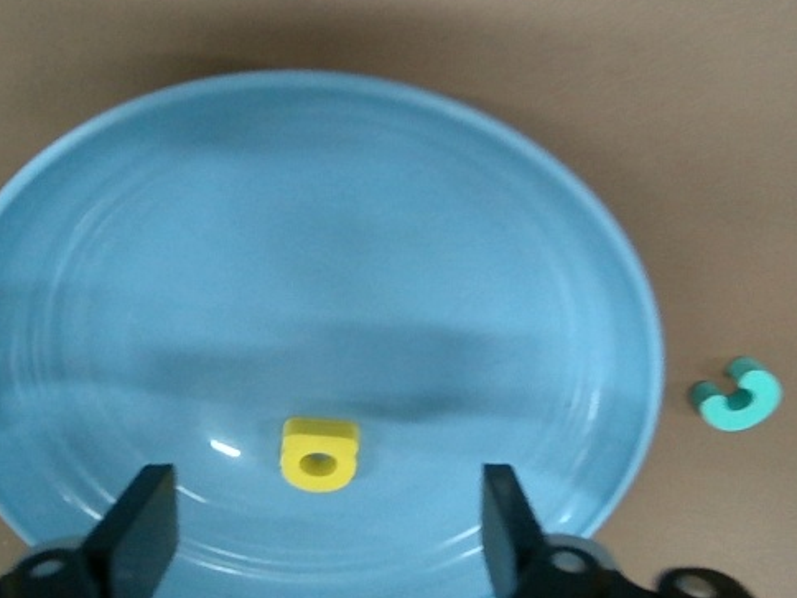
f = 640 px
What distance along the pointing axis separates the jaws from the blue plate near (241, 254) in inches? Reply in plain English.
About 0.8 in along the axis.

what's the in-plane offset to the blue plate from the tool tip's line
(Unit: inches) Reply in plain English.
The offset is 1.0 in to the left and 2.3 in up.

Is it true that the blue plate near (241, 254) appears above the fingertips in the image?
Yes.

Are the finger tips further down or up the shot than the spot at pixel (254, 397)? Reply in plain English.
In the shot, the finger tips appear further down.

